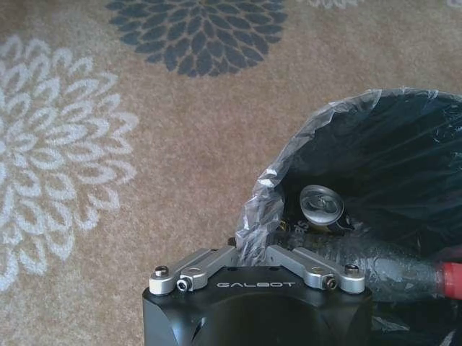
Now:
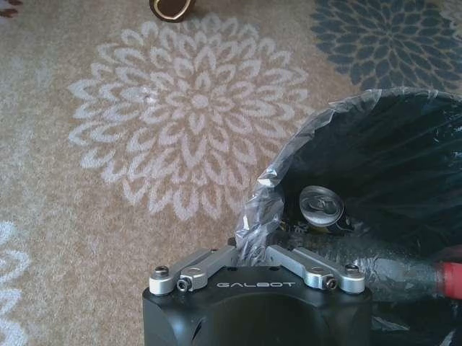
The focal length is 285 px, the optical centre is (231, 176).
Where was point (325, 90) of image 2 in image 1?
[139, 87]
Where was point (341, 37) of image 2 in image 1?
[147, 21]
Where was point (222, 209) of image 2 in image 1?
[48, 260]
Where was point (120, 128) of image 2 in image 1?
out of view
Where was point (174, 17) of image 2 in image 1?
out of view
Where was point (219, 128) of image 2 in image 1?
[25, 172]
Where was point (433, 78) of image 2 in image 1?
[254, 37]
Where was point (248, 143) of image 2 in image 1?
[63, 177]
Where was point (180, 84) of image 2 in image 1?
out of view
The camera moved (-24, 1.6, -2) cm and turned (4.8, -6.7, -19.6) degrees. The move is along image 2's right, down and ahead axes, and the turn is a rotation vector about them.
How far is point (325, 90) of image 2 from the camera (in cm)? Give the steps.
In image 1: (139, 87)
Lens distortion: small
Corrected for the turn = (139, 87) rotated by (-4.8, 6.7, 19.6) degrees = (205, 95)
Parallax in x = 205 - 325 = -120 px
Pixels from centre = 205 - 231 = -26 px
Depth = (focal length * move right - pixels from centre * move ahead) / parallax = (285 * (-24) - (-26) * (-2)) / (-120) = (-6840 - 52) / (-120) = -6892 / (-120) = 57.4 cm
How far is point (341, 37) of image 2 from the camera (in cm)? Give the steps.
In image 1: (147, 21)
Lens distortion: small
Corrected for the turn = (147, 21) rotated by (-4.8, 6.7, 19.6) degrees = (233, 40)
Parallax in x = 233 - 341 = -108 px
Pixels from centre = 233 - 231 = 2 px
Depth = (focal length * move right - pixels from centre * move ahead) / parallax = (285 * (-24) - 2 * (-2)) / (-108) = (-6840 - (-4)) / (-108) = -6836 / (-108) = 63.3 cm
